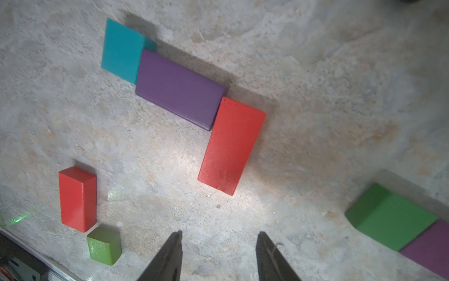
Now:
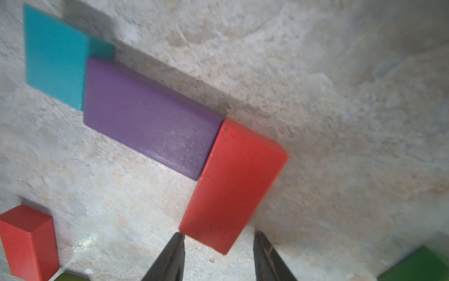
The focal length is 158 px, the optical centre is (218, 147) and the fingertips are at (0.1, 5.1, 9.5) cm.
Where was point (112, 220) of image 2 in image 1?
[143, 176]
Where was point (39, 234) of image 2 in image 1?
[87, 187]
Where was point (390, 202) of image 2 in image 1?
[346, 147]
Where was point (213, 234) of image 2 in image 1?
[222, 179]
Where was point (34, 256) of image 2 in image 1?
[82, 205]
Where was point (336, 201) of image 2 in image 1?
[308, 149]
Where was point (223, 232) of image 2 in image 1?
[228, 177]
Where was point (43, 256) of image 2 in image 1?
[86, 209]
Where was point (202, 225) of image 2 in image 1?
[213, 173]
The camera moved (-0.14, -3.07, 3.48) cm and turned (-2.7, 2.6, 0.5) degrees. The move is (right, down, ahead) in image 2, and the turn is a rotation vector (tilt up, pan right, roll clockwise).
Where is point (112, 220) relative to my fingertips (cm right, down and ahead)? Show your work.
Match in image 1: (143, 176)
Lens distortion: small
Corrected for the turn = (143, 176) rotated by (2.7, -2.6, -0.5) degrees = (135, 170)
Parallax in y = 170 - 220 = -50 px
Pixels from centre = 170 - 147 = 23 px
Depth = (focal length * move down - pixels from centre * move ahead) / parallax = (158 * (-3.07) - 23 * 3.48) / (-50) = (-485.06 - 80.04) / (-50) = -565.1 / (-50) = 11.3 cm
Right of the camera ~ -7.6 cm
Down from the camera ~ 4.9 cm
Offset = (right, down, depth) - fingertips = (-7.6, 4.9, 11.3) - (0.1, 5.1, 9.5) = (-7.7, -0.2, 1.8) cm
Between the fingers? no
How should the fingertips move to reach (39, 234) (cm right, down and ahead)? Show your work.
Match in image 1: (87, 187)
Lens distortion: small
Corrected for the turn = (87, 187) rotated by (2.7, -2.6, -0.5) degrees = (76, 182)
Parallax in y = 182 - 234 = -52 px
Pixels from centre = 182 - 147 = 35 px
Depth = (focal length * move down - pixels from centre * move ahead) / parallax = (158 * (-3.07) - 35 * 3.48) / (-52) = (-485.06 - 121.8) / (-52) = -606.86 / (-52) = 11.7 cm
Right of the camera ~ -13.4 cm
Down from the camera ~ 6.0 cm
Offset = (right, down, depth) - fingertips = (-13.4, 6.0, 11.7) - (0.1, 5.1, 9.5) = (-13.5, 0.9, 2.2) cm
Between the fingers? no
